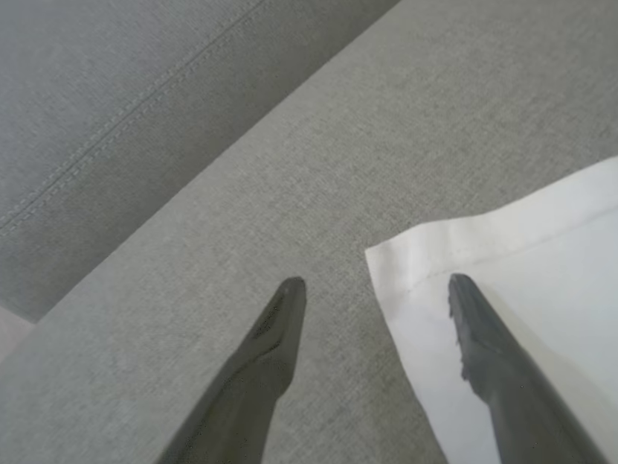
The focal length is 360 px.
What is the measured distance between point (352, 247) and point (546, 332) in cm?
6.8

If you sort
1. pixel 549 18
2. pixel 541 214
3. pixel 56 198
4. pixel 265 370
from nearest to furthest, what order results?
pixel 265 370 < pixel 541 214 < pixel 549 18 < pixel 56 198

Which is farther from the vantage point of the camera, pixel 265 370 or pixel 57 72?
pixel 57 72

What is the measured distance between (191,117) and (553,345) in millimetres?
279

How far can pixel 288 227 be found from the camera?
0.145 m

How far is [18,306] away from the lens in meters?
0.313

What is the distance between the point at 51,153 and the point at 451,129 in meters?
0.270

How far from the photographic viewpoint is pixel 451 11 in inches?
6.70

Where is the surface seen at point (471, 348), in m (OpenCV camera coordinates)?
(0.035, 0.026, 0.073)

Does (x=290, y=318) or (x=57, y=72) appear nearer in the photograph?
(x=290, y=318)

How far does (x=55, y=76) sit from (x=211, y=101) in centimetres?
10.7

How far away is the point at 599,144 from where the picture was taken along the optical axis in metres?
0.108

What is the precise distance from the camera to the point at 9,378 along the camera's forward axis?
183 millimetres

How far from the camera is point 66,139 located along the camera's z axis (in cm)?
27.9

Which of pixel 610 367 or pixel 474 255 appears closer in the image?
pixel 610 367

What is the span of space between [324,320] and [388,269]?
0.089 feet

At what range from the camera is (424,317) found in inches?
4.25

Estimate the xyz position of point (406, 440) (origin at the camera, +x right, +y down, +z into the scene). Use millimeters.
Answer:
(27, 59, 95)

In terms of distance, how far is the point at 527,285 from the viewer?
3.87 inches

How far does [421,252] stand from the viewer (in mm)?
117

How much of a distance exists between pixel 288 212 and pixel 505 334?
0.317 ft

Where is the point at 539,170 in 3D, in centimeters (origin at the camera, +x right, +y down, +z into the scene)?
(7.8, -2.2, 11.3)

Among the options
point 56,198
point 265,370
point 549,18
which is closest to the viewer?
point 265,370
